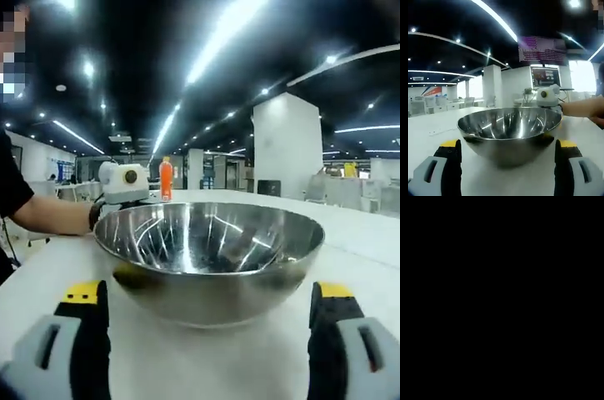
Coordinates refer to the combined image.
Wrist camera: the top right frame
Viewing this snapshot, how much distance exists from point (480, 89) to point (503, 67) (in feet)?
6.309

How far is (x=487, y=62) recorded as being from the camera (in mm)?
4257

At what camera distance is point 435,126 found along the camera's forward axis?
0.324 m

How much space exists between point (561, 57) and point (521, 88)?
12.683 ft

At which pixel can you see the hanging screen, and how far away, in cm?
[544, 50], 78.6 cm

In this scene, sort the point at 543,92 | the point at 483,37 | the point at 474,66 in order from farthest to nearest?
the point at 474,66, the point at 483,37, the point at 543,92

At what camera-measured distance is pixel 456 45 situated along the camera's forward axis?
2385 millimetres

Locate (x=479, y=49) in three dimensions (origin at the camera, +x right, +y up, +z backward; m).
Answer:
(-1.113, 2.003, -3.058)

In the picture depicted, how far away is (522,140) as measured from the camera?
0.240 feet

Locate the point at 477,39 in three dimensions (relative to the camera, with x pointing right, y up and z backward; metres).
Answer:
(-1.014, 2.090, -2.421)

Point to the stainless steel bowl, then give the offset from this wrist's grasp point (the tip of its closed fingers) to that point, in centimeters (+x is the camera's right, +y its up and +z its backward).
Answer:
(509,132), offset (0.9, -3.7, -9.0)

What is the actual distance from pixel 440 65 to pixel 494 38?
10.285 ft

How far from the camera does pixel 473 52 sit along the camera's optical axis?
308.6 cm

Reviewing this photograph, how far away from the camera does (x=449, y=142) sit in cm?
8.3

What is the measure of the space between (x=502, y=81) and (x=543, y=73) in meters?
4.336

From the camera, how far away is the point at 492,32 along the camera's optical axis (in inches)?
87.10

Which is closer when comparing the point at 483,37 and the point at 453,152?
the point at 453,152

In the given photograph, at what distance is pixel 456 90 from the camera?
5.216 meters

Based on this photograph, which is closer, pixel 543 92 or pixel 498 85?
pixel 543 92
